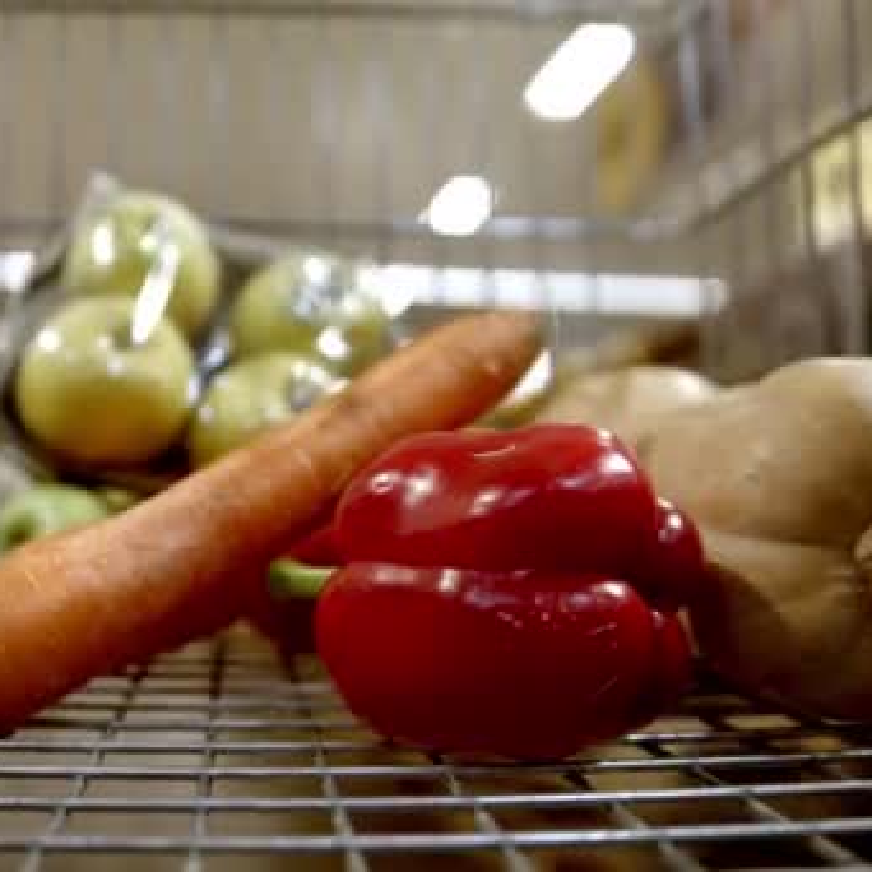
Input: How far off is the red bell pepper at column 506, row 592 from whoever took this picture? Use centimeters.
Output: Roughly 29 centimeters.
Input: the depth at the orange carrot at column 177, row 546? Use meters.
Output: Estimated at 0.37 meters.
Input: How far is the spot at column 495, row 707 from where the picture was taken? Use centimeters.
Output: I'd estimate 29 centimeters.
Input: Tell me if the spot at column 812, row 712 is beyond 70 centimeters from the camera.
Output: Nope
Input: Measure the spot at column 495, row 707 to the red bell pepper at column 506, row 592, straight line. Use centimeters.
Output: Around 2 centimeters, point to point.
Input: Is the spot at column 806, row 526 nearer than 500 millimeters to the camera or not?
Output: Yep
